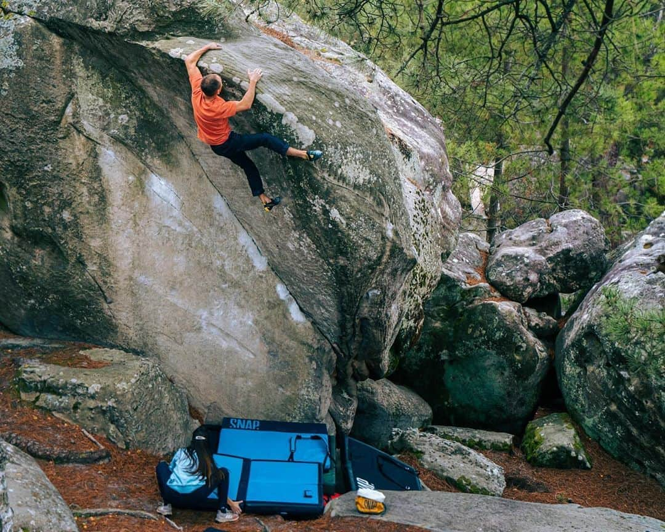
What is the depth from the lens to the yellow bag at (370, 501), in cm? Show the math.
Opposite edges: (354, 501), (384, 501)
Physical size parallel to the image plane ≈ 30.3 cm
Size in pixels = 384 - 354 = 30 px
Focal length ≈ 680 px
Distance from the camera = focal length · physical size / size in pixels = 680 · 30.3 / 30 = 686.8 cm
